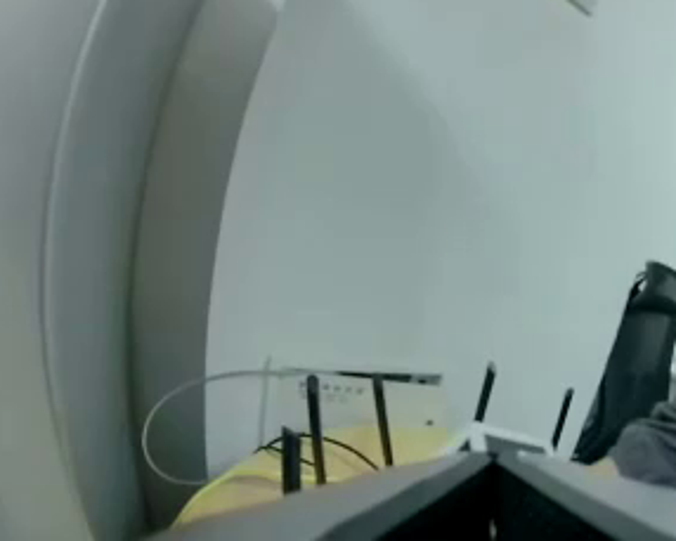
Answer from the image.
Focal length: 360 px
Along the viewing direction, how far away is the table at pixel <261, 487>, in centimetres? about 42.8 cm
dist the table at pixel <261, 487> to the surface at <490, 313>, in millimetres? about 465 mm
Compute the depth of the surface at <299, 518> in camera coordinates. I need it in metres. about 0.075 m
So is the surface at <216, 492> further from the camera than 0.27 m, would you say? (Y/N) Y
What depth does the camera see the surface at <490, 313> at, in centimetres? about 61.0 cm
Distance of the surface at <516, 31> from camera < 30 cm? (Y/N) N
